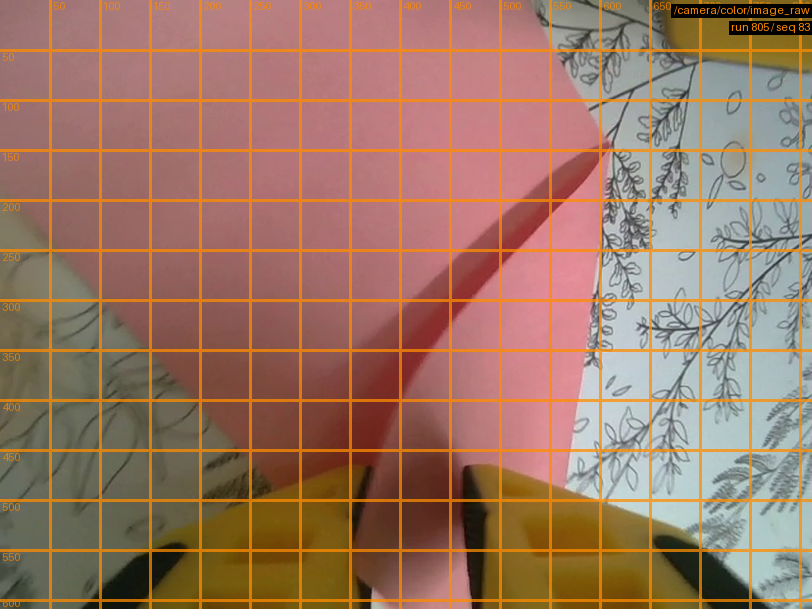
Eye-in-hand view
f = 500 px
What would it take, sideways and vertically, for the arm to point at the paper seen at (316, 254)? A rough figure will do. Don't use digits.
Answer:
Left two centimetres, up four centimetres.
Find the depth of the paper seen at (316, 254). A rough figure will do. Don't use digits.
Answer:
Nine centimetres.
